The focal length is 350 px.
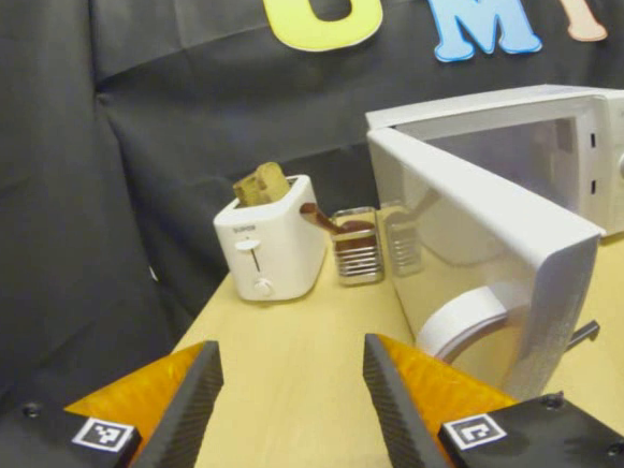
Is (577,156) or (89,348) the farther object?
(89,348)

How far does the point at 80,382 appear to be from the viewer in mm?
601

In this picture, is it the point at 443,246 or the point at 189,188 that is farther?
the point at 189,188

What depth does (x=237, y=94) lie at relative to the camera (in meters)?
0.789

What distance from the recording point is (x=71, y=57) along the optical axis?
61.4cm

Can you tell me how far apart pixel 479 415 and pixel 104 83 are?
1.057 m

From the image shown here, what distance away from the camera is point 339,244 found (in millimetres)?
548

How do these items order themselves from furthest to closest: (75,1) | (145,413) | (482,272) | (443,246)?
(75,1) > (443,246) > (482,272) > (145,413)

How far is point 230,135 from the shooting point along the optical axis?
2.723 ft

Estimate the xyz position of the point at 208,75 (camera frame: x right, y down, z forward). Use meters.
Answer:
(-0.264, -0.458, 0.765)

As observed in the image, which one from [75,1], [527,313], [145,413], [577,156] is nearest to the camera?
[145,413]

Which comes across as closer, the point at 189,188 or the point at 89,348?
the point at 89,348

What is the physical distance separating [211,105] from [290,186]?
1.180 ft

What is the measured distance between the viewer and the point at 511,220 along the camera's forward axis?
137 millimetres

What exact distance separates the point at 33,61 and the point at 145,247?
688mm

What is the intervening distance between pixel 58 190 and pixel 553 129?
0.992 meters

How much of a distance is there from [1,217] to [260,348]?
582 millimetres

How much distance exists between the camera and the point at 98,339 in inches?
26.98

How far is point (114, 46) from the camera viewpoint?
70.5 centimetres

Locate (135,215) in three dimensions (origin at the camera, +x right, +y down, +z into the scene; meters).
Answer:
(-0.511, -0.051, 0.904)

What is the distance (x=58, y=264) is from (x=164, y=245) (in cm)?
38.3

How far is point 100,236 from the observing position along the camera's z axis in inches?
28.94

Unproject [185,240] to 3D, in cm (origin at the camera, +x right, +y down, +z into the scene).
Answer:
(-37.4, 3.0, 97.0)
